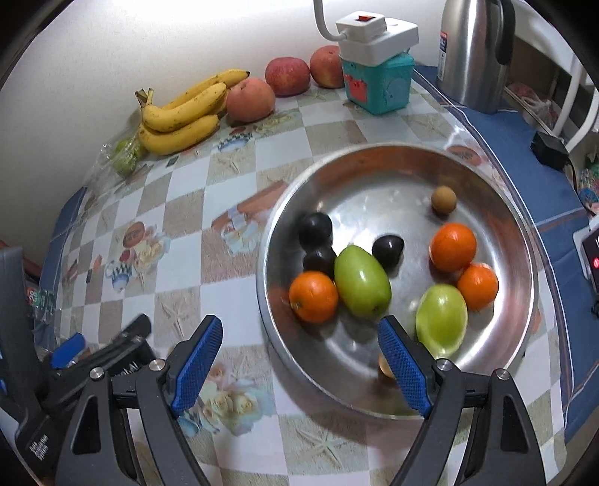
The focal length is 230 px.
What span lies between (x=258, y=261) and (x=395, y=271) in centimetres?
10.9

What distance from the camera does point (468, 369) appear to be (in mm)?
123

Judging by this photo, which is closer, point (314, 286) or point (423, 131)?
point (314, 286)

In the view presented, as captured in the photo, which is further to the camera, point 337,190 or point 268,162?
point 268,162

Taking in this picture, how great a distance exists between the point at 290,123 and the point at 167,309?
274 millimetres

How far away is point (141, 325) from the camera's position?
14.4 cm

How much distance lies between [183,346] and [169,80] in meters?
0.482

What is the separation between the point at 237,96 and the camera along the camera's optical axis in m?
0.252

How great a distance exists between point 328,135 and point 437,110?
0.176 m

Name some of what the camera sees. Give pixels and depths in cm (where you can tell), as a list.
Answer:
- steel bowl [502, 239]
- small brown fruit [444, 199]: 16.8 cm
- white plug [378, 47]
- steel kettle [474, 52]

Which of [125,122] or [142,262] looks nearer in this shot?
[142,262]

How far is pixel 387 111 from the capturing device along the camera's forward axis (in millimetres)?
250

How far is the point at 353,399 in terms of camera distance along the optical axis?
12.4cm

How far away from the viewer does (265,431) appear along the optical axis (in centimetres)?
14.6

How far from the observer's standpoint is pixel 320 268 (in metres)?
0.173

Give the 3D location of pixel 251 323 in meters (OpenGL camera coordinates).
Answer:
(-0.040, -0.056, -0.185)

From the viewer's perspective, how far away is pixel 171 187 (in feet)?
0.899

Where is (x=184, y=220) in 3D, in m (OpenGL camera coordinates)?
(-0.134, 0.044, -0.246)
